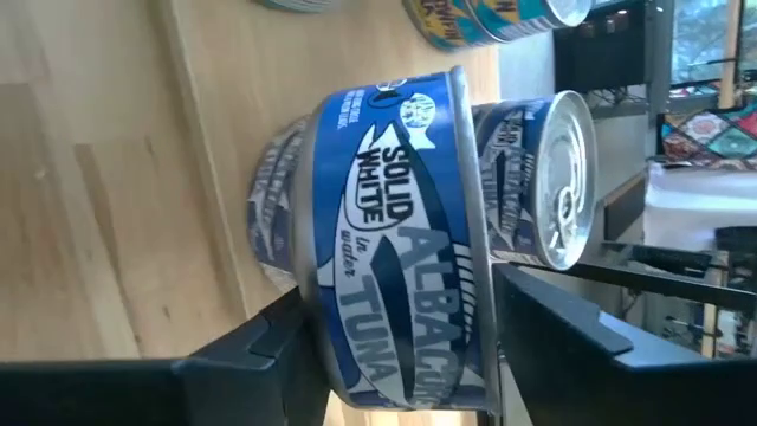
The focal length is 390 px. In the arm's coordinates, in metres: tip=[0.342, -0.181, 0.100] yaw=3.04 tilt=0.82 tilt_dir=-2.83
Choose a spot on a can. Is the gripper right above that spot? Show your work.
Can: at (513, 18)
Where the gripper would land: (248, 240)
Offset right in the image ≈ 0.079 m
Offset up in the image ≈ 0.102 m
Image right, in the arm's axes = (cos(yaw), sin(yaw)) = (cos(3.04), sin(3.04)) = (-0.995, 0.101)
Image up, in the arm's axes = (-sin(yaw), cos(yaw)) = (-0.101, -0.995)
Move = offset right * image right + offset up * image up = 0.079 * (-0.995, 0.101) + 0.102 * (-0.101, -0.995) = (-0.089, -0.094) m
New position = tip + move = (0.342, -0.181) + (-0.089, -0.094) = (0.253, -0.275) m
Length of the move = sqrt((-0.089)^2 + (-0.094)^2) = 0.129 m
Lined up (within 0.02 m)? 0.129 >= 0.02, so no
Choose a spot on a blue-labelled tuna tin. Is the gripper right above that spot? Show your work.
Blue-labelled tuna tin: at (393, 272)
Where the gripper would land: (248, 240)
Offset right in the image ≈ -0.027 m, ignoring height (the point only appears right of the landing spot because of the viewpoint)
Offset up in the image ≈ 0.008 m, ignoring height (the point only appears below the landing spot because of the viewpoint)
Image right, in the arm's axes = (cos(yaw), sin(yaw)) = (cos(3.04), sin(3.04)) = (-0.995, 0.101)
Image up, in the arm's axes = (-sin(yaw), cos(yaw)) = (-0.101, -0.995)
Move = offset right * image right + offset up * image up = -0.027 * (-0.995, 0.101) + 0.008 * (-0.101, -0.995) = (0.026, -0.011) m
New position = tip + move = (0.342, -0.181) + (0.026, -0.011) = (0.368, -0.192) m
Length of the move = sqrt(0.026^2 + (-0.011)^2) = 0.028 m
Lined up (within 0.02 m)? 0.028 >= 0.02, so no
